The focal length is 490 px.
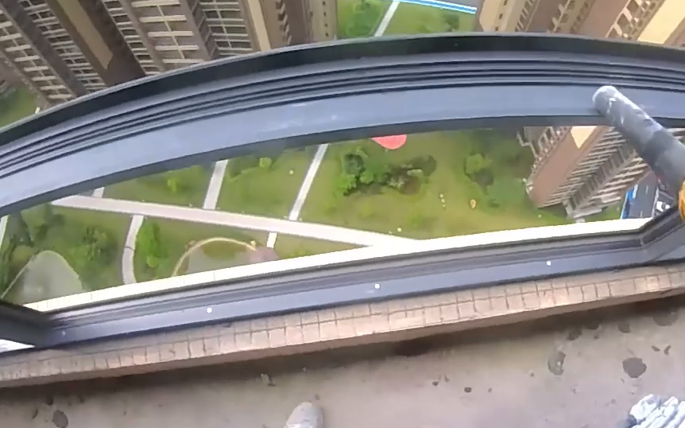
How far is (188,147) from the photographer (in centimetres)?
51.1

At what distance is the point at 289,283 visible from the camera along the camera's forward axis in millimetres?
1258

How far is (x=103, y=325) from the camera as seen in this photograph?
1282 mm

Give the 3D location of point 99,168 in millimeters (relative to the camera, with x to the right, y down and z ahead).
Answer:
(-298, -66, 544)

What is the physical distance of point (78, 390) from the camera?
57.40 inches

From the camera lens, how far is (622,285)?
1.256 m

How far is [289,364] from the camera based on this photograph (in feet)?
4.698

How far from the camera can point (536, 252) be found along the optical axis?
49.43 inches

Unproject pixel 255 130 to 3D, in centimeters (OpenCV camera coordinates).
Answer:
(-9.1, -8.7, 49.8)

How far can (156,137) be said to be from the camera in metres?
0.521

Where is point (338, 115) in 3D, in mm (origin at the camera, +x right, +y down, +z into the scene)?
(-6, -100, 489)

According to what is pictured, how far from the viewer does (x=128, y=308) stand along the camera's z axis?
124.0 cm
